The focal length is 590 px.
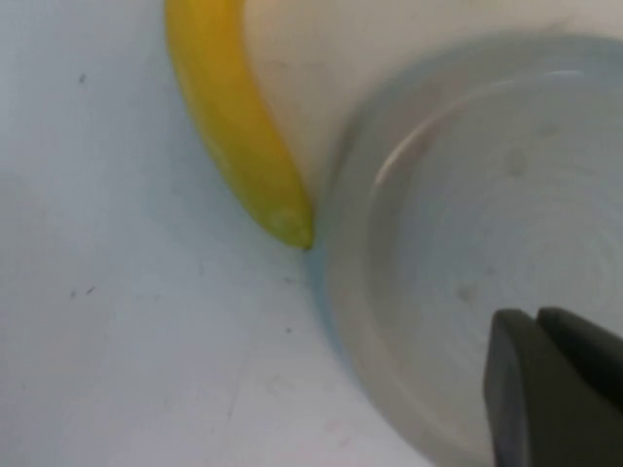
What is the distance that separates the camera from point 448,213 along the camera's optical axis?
25.1 cm

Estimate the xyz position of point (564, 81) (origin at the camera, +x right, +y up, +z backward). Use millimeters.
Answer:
(99, 64, -232)

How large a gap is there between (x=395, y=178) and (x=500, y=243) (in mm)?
52

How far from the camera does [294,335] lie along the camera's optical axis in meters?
0.269

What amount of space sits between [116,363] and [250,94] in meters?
0.149

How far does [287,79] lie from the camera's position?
0.920 feet

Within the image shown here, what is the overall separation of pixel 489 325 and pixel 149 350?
16.2cm

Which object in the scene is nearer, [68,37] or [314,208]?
[314,208]

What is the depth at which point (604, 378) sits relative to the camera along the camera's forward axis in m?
0.088

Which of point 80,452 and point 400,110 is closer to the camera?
point 400,110

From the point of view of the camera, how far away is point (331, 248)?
266mm

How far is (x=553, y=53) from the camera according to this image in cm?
23.6

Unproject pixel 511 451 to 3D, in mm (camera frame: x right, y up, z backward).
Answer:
(24, -24, -70)

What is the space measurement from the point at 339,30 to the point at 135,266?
152mm

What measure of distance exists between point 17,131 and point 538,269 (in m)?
0.283

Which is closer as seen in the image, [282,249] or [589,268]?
[589,268]

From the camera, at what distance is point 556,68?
0.764 ft

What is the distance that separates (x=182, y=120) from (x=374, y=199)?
0.112 metres

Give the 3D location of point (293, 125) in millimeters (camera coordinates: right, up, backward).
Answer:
(-8, 57, -278)

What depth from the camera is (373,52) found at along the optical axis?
0.880 ft

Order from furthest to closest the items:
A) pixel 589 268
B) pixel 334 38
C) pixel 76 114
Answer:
1. pixel 76 114
2. pixel 334 38
3. pixel 589 268

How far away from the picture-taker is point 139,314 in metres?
0.297

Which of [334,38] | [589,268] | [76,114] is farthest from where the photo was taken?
[76,114]
